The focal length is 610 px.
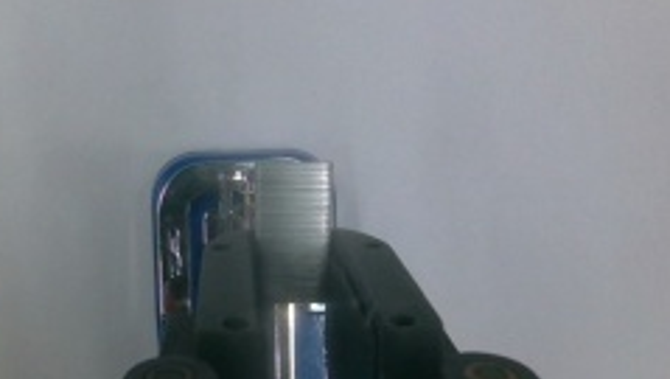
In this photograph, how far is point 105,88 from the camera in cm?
18.7

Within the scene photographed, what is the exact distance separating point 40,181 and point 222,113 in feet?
0.203

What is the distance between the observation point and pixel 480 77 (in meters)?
0.206

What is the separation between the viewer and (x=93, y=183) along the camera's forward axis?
18.5 centimetres

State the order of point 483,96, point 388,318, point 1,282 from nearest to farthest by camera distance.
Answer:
point 388,318
point 1,282
point 483,96

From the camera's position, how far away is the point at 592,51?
0.212m

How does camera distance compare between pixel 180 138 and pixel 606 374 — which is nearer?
pixel 180 138

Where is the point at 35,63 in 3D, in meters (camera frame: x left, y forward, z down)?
(0.094, 0.183, -0.040)

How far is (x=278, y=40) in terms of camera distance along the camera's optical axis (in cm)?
19.6

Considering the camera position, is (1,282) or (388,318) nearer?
(388,318)

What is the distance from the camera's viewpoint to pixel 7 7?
18.2 centimetres

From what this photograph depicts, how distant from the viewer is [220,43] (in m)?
0.193

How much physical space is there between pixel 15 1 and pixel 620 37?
191 millimetres

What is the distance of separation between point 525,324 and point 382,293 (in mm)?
139

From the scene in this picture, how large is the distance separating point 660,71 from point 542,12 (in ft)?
0.139

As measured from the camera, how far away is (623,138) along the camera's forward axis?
0.214m

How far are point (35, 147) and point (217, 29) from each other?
6.9 centimetres

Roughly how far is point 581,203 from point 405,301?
14.7 cm

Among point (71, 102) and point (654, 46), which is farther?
point (654, 46)

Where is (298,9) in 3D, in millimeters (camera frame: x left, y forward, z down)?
(12, 197, -56)

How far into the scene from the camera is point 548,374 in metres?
0.209

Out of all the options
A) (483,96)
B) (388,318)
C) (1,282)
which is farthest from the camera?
(483,96)

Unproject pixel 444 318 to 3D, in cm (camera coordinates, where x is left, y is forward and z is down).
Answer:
(-3.5, 20.4, 4.2)
